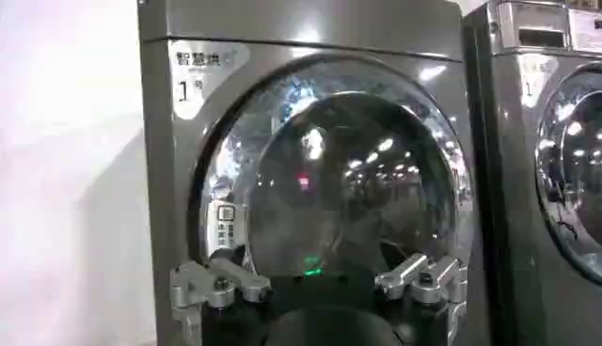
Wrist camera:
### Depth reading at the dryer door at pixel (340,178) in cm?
58 centimeters

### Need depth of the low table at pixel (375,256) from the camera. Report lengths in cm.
I can't find the low table in this picture.

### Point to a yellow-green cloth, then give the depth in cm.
I can't tell, because I don't see any yellow-green cloth.

